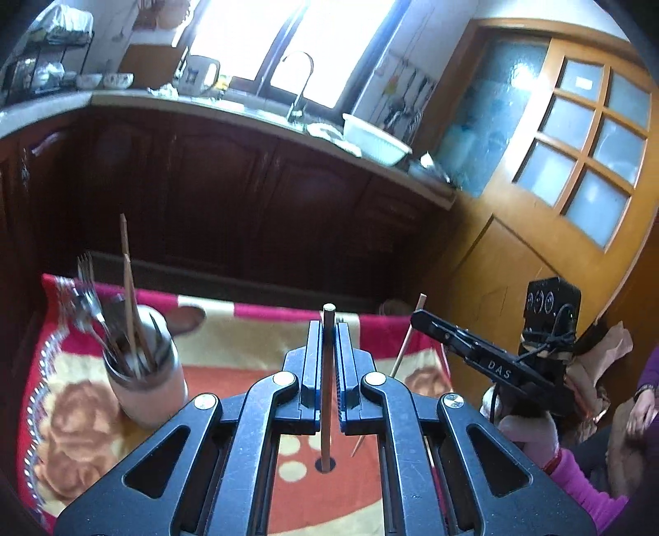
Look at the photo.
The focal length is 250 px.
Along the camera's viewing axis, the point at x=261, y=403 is 7 cm out.
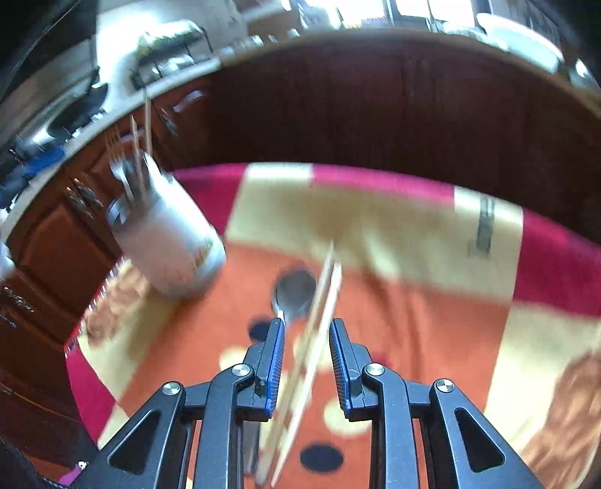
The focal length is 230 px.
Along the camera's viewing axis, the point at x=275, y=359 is 9 cm out.
